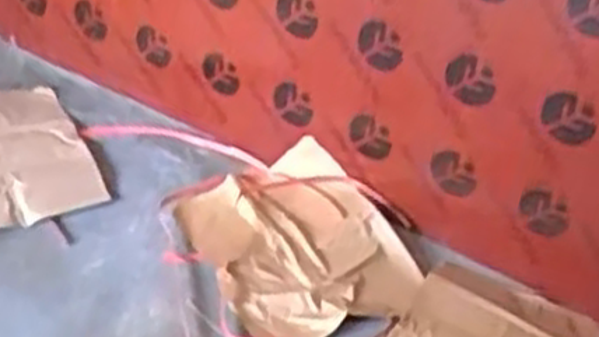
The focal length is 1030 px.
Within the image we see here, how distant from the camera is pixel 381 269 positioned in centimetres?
137.8

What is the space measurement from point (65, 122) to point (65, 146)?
59 mm

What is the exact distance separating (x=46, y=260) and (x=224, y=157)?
1.099 ft

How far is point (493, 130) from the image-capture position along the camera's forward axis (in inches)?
53.43

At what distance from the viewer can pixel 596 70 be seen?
1.224m

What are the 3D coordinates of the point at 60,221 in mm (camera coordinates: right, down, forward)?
(-349, 78, 1500)

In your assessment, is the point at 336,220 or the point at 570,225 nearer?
the point at 570,225

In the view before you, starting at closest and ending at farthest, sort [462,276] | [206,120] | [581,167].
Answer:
1. [581,167]
2. [462,276]
3. [206,120]

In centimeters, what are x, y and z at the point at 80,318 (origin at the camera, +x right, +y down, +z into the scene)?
(-29.1, 19.9, 135.1)

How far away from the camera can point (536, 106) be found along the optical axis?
130.7cm

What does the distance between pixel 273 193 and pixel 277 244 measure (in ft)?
0.330

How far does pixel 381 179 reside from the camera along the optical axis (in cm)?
152.0

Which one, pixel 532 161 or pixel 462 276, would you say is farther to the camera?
pixel 462 276

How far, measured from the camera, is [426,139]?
4.698 ft

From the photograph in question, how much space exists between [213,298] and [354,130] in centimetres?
33.0

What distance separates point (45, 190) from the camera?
1.545 metres

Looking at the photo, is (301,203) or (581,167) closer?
(581,167)

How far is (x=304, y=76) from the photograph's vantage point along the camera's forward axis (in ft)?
4.986

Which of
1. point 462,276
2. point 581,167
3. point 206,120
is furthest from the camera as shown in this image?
point 206,120

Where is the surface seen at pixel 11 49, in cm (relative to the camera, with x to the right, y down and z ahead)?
(-51.6, -21.2, 186.4)

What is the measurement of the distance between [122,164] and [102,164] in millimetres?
33

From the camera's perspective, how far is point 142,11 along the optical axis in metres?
1.635

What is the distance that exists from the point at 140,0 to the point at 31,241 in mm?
415
